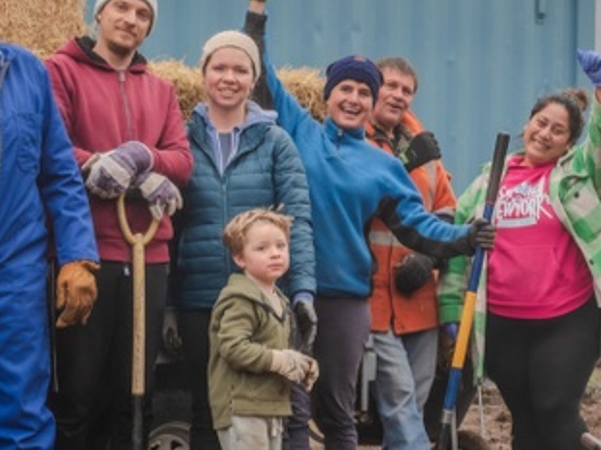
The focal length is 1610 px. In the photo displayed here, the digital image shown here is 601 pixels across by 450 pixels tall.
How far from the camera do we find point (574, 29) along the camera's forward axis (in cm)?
1012

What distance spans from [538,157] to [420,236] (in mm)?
517

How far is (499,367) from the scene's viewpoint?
5.78 m

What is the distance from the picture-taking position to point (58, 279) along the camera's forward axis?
4.97m

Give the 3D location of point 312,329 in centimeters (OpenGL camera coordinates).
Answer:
(4, -35, -536)

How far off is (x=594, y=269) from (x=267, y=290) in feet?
4.06

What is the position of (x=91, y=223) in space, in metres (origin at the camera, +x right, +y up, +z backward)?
(-0.66, 0.01, -5.07)

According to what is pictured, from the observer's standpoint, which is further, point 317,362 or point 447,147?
point 447,147

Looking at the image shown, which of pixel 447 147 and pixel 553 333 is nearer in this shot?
pixel 553 333

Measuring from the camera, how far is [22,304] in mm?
4909

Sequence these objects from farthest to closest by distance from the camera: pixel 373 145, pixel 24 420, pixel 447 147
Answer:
pixel 447 147
pixel 373 145
pixel 24 420

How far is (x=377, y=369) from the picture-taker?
597 cm

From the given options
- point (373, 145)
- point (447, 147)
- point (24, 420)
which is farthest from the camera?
point (447, 147)

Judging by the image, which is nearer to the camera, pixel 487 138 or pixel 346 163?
pixel 346 163

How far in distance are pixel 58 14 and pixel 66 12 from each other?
0.15ft

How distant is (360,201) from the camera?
5.77 metres

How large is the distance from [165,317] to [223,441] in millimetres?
540

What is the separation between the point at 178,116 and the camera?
5.40 m

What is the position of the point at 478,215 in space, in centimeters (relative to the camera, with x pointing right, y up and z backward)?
(66, 4, -597)

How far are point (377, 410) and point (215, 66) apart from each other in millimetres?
1515

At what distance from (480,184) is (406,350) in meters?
0.70

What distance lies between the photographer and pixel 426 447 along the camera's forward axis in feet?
19.4

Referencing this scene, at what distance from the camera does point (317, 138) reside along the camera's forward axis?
5.82 meters
